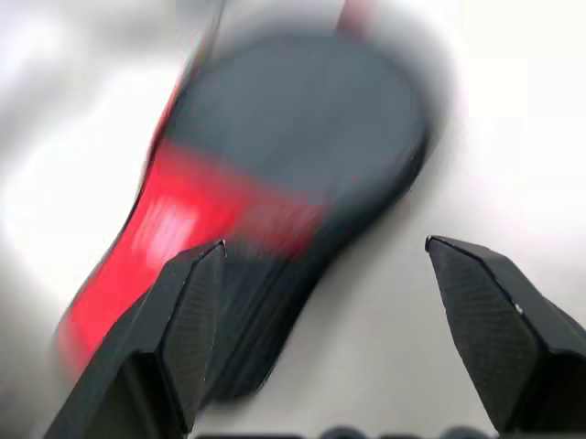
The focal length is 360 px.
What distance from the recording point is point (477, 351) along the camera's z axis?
0.259 ft

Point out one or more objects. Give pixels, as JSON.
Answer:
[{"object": "case", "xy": [274, 182]}]

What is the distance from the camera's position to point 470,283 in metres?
0.081

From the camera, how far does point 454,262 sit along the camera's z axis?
0.293ft

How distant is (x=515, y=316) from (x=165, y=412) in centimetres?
6.6

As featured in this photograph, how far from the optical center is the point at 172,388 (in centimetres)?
6.3

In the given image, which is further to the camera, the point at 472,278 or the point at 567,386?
the point at 472,278

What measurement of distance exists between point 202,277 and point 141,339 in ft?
0.074

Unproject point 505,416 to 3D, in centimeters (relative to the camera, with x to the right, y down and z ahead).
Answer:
(4.2, 3.8, 6.9)

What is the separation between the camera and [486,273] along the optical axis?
7.4 cm

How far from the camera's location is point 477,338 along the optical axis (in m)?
0.079

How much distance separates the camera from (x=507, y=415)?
0.068 m

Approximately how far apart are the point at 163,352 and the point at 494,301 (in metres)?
0.064

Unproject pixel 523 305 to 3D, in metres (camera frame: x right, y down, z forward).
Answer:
(0.043, 0.016, 0.066)

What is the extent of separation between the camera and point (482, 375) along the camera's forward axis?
0.077m
